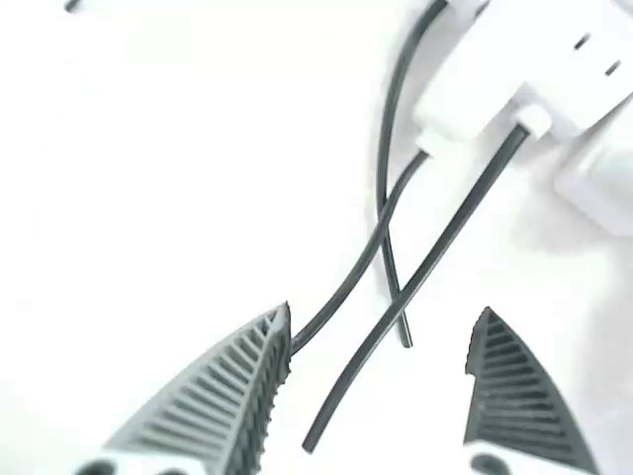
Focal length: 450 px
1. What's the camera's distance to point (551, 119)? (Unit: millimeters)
About 123 millimeters
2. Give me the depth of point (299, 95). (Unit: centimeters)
About 14.0 centimeters
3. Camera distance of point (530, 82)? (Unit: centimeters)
About 12.2 centimeters
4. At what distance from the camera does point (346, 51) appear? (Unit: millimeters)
About 138 millimeters
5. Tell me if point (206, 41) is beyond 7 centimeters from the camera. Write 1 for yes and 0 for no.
1
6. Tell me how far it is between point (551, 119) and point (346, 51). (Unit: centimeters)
About 6.1 centimeters
